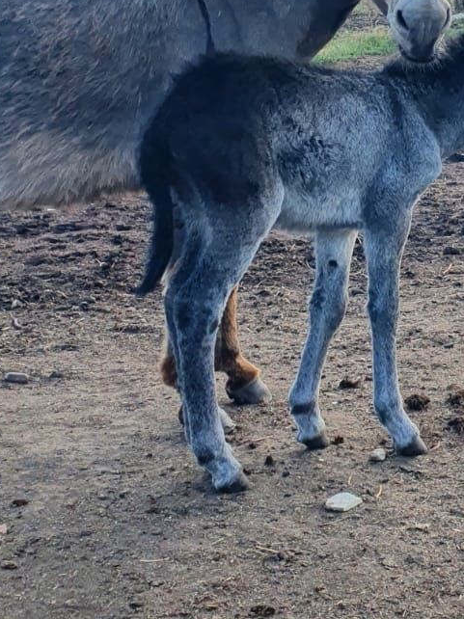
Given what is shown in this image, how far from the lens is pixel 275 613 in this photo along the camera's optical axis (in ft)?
11.9

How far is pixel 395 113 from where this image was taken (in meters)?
4.73

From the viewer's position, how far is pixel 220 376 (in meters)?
5.90

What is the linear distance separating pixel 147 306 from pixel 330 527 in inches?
123

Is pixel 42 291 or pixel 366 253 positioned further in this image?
pixel 42 291

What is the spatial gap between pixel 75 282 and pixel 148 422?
2.34 metres

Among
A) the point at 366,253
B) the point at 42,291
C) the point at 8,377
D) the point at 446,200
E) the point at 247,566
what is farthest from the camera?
the point at 446,200

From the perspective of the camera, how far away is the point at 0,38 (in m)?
4.76

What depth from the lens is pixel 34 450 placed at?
5.10m

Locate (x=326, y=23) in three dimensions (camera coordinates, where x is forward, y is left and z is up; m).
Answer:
(4.84, -0.46, 1.42)

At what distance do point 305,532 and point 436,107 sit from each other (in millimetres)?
2163

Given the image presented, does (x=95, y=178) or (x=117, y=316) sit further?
(x=117, y=316)

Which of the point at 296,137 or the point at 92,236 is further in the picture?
the point at 92,236

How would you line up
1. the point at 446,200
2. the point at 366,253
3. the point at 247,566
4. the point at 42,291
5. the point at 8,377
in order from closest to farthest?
1. the point at 247,566
2. the point at 366,253
3. the point at 8,377
4. the point at 42,291
5. the point at 446,200

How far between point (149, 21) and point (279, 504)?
2.28 m

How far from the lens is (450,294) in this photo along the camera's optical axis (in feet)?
22.2

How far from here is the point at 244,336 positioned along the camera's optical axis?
21.2 ft

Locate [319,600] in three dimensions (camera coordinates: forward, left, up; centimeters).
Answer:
(369, -32, -102)

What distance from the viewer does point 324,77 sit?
456 centimetres

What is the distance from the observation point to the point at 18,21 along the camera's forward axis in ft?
15.6

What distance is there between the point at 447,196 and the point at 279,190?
4.92 meters

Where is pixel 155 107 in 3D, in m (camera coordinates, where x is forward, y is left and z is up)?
(4.65, 0.35, 0.94)

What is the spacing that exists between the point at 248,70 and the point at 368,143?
674mm
